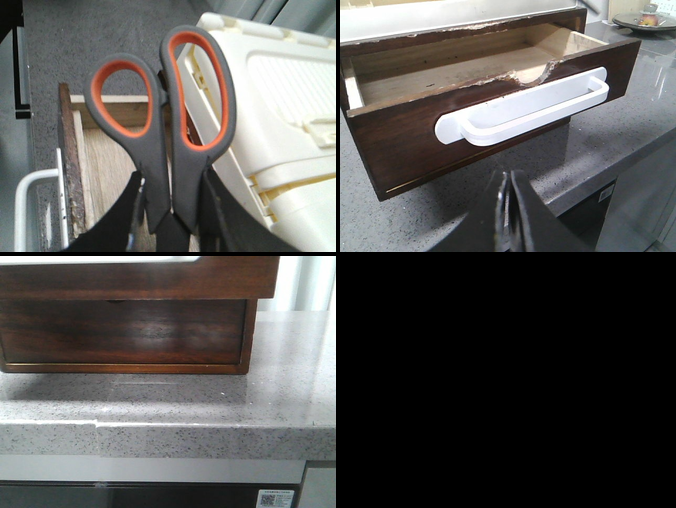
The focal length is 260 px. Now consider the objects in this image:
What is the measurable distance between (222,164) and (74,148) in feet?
0.400

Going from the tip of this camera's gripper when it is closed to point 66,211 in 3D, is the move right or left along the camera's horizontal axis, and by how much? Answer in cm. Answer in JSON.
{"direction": "left", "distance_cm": 8.0}

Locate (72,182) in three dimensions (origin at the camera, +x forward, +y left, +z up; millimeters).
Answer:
(192, 73, -45)

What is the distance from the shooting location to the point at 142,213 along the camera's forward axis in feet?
0.332

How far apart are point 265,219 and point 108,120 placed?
0.430 feet

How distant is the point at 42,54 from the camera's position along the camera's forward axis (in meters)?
0.526

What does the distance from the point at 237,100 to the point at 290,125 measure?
0.150 feet

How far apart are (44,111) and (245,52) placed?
0.354 metres

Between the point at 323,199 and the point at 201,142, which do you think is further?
the point at 201,142

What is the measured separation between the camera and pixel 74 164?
0.661 ft

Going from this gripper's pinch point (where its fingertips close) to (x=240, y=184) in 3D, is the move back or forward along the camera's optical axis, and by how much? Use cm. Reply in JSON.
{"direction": "forward", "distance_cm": 7.8}

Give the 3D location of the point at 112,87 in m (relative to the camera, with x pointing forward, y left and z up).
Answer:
(0.541, 0.121, 0.069)

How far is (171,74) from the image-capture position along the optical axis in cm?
11.4

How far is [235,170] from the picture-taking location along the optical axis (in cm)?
19.9

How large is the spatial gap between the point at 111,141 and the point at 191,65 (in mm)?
135

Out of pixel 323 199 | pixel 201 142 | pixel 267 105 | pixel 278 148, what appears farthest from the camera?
pixel 201 142

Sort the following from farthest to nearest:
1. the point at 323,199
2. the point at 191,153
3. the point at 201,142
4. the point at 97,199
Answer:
the point at 97,199, the point at 201,142, the point at 323,199, the point at 191,153

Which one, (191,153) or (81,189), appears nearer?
(191,153)

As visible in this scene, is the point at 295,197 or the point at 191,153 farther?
the point at 295,197

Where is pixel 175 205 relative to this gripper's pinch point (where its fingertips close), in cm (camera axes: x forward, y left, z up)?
(-1.1, -0.1, -0.3)

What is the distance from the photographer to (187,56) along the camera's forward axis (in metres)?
0.262

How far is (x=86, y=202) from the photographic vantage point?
0.687 ft

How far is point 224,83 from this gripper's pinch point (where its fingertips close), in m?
0.055

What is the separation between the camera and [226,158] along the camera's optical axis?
209mm

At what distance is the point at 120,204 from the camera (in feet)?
0.285

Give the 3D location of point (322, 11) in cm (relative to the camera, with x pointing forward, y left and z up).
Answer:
(73.8, -43.5, 31.2)

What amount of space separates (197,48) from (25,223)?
0.673 feet
